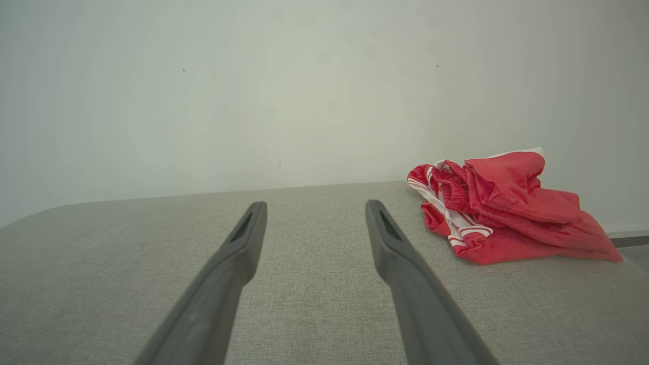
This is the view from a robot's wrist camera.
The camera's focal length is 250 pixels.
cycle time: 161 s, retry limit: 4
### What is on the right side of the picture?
It is a crumpled piece of fabric that looks like a garment.

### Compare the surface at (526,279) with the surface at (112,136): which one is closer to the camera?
The surface at (526,279).

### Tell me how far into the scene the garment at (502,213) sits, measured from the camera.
265 mm.

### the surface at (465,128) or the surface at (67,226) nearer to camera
The surface at (67,226).

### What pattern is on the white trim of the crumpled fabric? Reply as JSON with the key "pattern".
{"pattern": "stripes"}

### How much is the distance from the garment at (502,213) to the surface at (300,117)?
463 mm.

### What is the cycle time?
The cycle time is 161 s.

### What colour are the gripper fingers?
Dark grey

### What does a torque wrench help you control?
How tightly a bolt is turned

